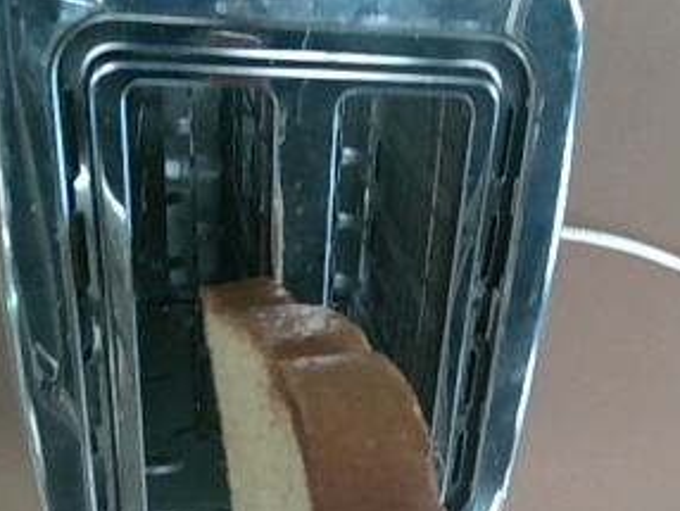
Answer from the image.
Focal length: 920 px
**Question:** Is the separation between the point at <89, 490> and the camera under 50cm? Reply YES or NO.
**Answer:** YES

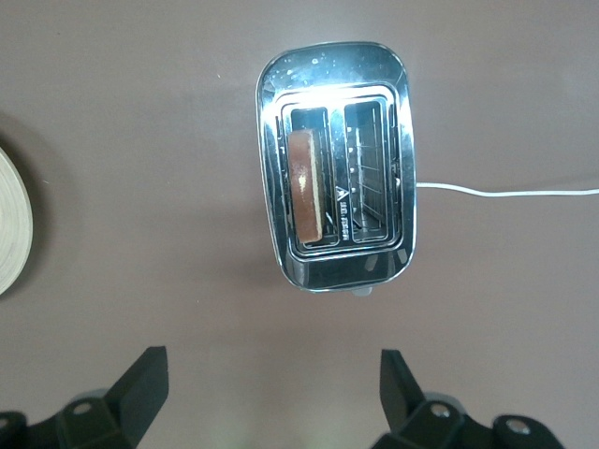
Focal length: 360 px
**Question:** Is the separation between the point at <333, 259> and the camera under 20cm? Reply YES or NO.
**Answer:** NO

